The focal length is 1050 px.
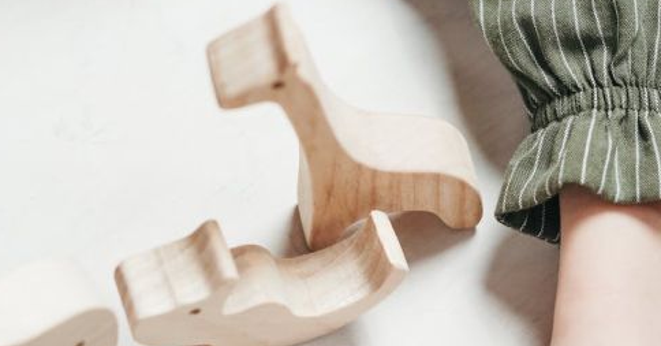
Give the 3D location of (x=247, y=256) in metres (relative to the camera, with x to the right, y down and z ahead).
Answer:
(-0.03, 0.03, 0.41)

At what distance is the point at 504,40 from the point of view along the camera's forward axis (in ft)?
1.57

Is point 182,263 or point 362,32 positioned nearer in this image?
point 182,263

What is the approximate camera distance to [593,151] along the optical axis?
44 cm

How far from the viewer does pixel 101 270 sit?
455mm

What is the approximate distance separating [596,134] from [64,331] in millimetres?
235

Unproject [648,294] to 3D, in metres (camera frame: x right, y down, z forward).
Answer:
(0.13, 0.05, 0.43)

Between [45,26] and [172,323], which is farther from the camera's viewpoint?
[45,26]

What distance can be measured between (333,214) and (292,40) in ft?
0.33

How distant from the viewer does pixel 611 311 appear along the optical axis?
424mm

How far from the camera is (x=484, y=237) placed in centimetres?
47

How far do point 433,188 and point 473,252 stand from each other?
4 cm

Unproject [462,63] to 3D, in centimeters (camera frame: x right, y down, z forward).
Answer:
(7, -5, 53)

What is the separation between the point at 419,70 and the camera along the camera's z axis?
521 mm

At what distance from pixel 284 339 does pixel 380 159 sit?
0.28 ft

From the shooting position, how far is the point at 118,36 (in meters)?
0.52

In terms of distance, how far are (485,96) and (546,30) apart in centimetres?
6

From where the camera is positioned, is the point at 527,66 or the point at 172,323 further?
the point at 527,66

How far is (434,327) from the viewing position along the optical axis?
17.6 inches

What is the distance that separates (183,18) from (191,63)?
0.03 m

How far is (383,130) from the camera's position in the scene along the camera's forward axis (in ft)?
1.43
